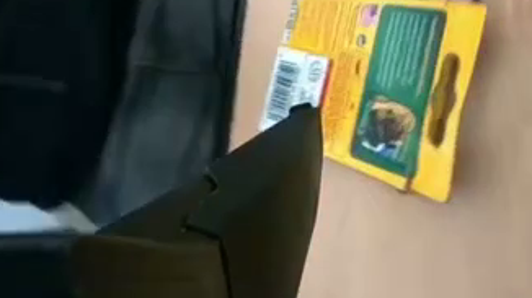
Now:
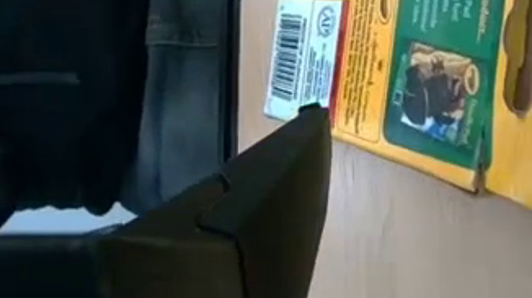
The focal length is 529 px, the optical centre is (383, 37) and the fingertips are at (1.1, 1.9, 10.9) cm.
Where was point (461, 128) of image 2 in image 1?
[400, 152]
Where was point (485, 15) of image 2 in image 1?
[421, 85]
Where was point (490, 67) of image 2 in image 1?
[421, 116]
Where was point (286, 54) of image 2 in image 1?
[281, 89]
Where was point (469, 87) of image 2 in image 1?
[407, 127]
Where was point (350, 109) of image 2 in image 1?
[327, 134]
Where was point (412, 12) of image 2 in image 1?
[376, 75]
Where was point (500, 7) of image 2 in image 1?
[430, 81]
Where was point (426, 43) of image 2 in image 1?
[384, 96]
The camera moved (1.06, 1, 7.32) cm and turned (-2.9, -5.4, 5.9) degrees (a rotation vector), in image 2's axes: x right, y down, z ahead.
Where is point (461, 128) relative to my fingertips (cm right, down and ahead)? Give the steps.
Match in image 1: (400, 152)
Lens distortion: small
Corrected for the turn = (400, 152) rotated by (2.9, 5.4, -5.9) degrees = (460, 120)
Shift in y = 120 − 128 = -8 px, too small to triangulate
Depth ≈ 11.8 cm
Right of the camera = (x − centre x) × depth / focal length = (461 − 383) × 11.8 / 529 = 1.7 cm
Down from the camera = (y − centre y) × depth / focal length = (128 − 37) × 11.8 / 529 = 2.0 cm
From the fingertips = (right, down, depth) − fingertips = (1.7, 2.0, 11.8) − (1.1, 1.9, 10.9) = (0.6, 0.1, 0.9) cm
Between the fingers? maybe
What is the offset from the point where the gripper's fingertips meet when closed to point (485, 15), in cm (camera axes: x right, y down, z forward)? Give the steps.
Match in image 1: (421, 85)
Lens distortion: small
Corrected for the turn = (421, 85) rotated by (2.9, 5.4, -5.9) degrees = (475, 52)
Shift in y = 52 − 15 = 37 px
Pixels from centre = 52 − 37 = 15 px
Depth = (focal length × move down − pixels from centre × move ahead) / shift = (529 × 1 − 15 × 7.32) / 37 = (529 − 109.8) / 37 = 419.2 / 37 = 11.3 cm
Right of the camera = (x − centre x) × depth / focal length = (485 − 383) × 11.3 / 529 = 2.2 cm
Down from the camera = (y − centre y) × depth / focal length = (15 − 37) × 11.3 / 529 = -0.5 cm
From the fingertips = (right, down, depth) − fingertips = (2.2, -0.5, 11.3) − (1.1, 1.9, 10.9) = (1.1, -2.4, 0.4) cm
Between the fingers? no
